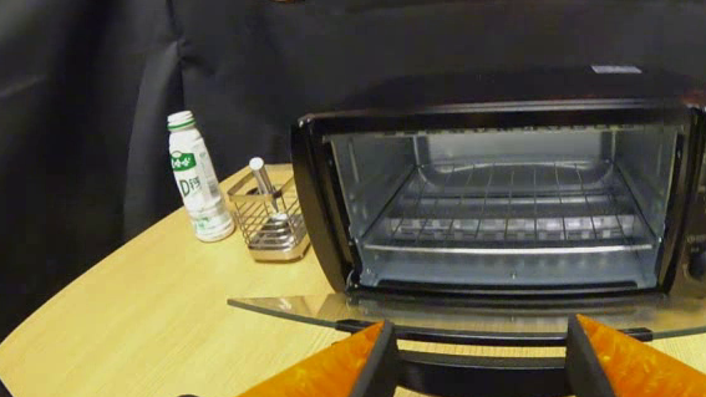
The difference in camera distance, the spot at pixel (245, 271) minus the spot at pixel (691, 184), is 23.5cm.
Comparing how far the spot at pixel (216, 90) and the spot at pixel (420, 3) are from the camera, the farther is the spot at pixel (216, 90).
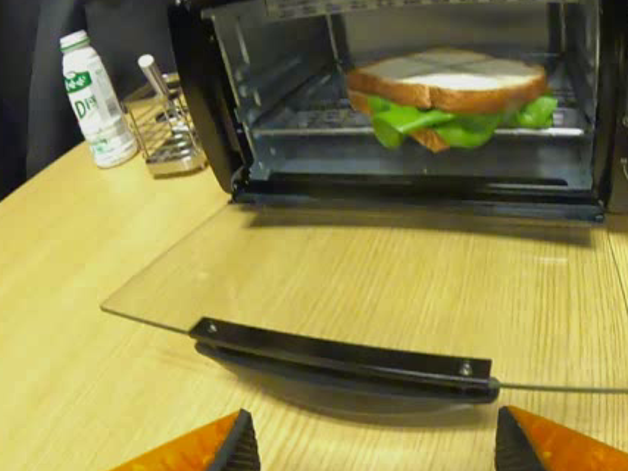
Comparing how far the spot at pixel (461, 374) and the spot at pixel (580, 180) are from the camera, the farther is the spot at pixel (580, 180).
